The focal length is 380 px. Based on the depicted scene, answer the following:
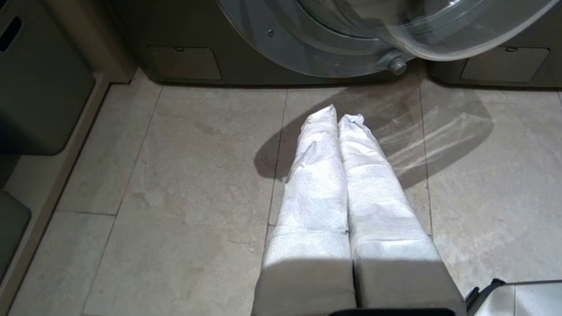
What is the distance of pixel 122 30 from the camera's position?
35.39 inches

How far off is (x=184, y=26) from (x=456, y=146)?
2.223 feet

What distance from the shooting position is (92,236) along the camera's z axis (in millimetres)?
867

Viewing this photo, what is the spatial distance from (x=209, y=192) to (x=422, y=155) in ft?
1.631

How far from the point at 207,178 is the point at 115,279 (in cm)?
28.2

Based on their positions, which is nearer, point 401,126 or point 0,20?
point 0,20

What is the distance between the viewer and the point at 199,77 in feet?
3.273

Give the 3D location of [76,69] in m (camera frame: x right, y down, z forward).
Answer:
(-0.491, -0.215, 0.935)

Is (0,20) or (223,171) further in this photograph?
(223,171)

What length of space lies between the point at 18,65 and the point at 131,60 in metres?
0.315

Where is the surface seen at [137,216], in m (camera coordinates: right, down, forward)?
(-0.321, 0.129, 0.879)

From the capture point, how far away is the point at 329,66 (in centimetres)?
54.1

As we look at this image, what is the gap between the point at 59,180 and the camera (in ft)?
2.997

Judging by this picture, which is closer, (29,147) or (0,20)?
(0,20)

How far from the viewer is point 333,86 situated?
0.997m

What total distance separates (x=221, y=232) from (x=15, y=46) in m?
0.540

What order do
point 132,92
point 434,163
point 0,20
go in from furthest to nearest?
point 132,92 → point 434,163 → point 0,20

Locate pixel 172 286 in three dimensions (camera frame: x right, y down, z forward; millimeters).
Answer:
(-219, 258, 795)

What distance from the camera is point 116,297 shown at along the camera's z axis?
2.613ft

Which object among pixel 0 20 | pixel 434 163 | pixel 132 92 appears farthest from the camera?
pixel 132 92

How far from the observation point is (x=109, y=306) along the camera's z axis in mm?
789

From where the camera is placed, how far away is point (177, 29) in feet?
2.821

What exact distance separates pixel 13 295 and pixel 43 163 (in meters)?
0.287
